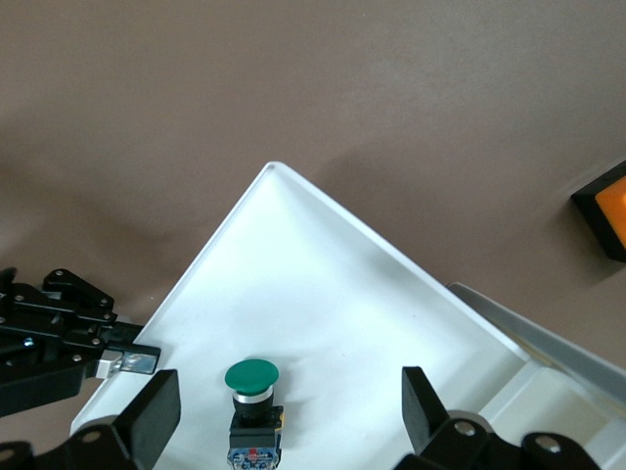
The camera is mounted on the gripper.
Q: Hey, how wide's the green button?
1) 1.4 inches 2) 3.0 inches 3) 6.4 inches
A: 1
